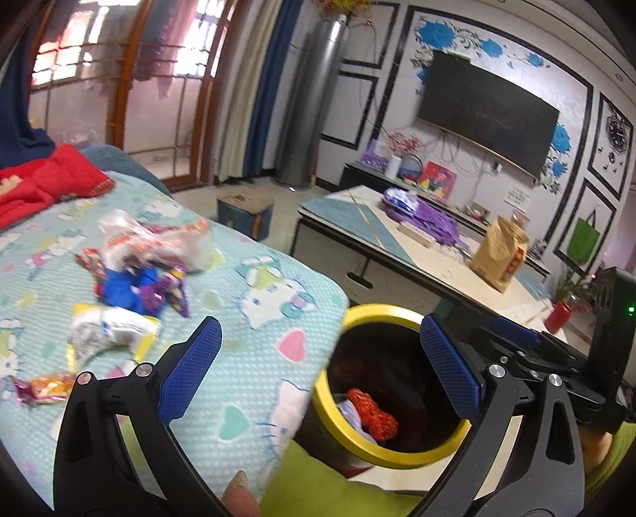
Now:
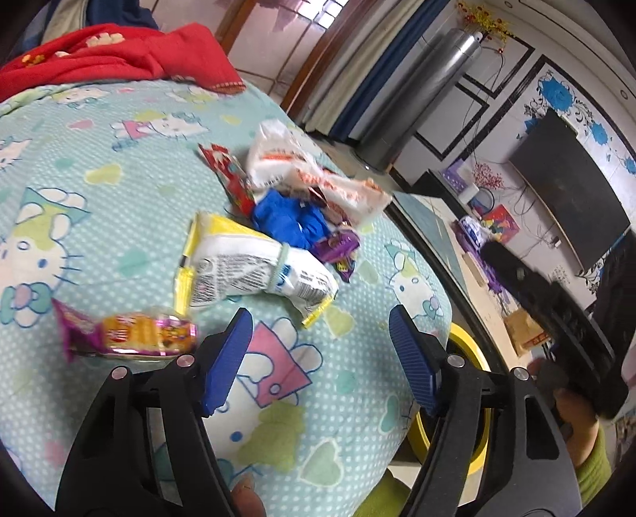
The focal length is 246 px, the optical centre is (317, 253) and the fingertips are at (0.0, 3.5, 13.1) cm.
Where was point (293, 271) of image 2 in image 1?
[108, 324]
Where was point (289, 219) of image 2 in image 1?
[120, 287]
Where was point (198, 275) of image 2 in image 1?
[73, 345]
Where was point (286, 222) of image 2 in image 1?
[119, 290]
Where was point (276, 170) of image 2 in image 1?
[119, 252]
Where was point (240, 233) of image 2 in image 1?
[83, 310]
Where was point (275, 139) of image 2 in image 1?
[110, 229]
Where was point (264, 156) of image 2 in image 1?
[110, 244]
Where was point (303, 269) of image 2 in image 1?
[114, 321]
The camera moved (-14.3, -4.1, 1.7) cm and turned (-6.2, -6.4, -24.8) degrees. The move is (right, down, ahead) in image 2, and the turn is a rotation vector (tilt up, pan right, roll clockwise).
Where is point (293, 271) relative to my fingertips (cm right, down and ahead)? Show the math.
In image 1: (108, 324)
Lens distortion: too large to triangulate
Depth by eye ≈ 13.8 cm
Right of the camera = (x - centre x) · depth / focal length = (293 - 317) · 13.8 / 246 = -1.3 cm
Down from the camera = (y - centre y) · depth / focal length = (271 - 253) · 13.8 / 246 = 1.0 cm
Offset = (right, down, depth) - fingertips = (-1.3, 1.0, 13.8) - (0.0, 3.5, 13.1) = (-1.3, -2.5, 0.7) cm
If I closed now, would that point be between the fingertips? no
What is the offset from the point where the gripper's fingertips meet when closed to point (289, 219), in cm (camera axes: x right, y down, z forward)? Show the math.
In image 1: (120, 287)
Lens distortion: too large to triangulate
Depth by eye ≈ 18.3 cm
Right of the camera = (x - centre x) · depth / focal length = (289 - 317) · 18.3 / 246 = -2.1 cm
Down from the camera = (y - centre y) · depth / focal length = (219 - 253) · 18.3 / 246 = -2.5 cm
Offset = (right, down, depth) - fingertips = (-2.1, -2.5, 18.3) - (0.0, 3.5, 13.1) = (-2.1, -6.0, 5.2) cm
If I closed now, would that point be between the fingertips? no
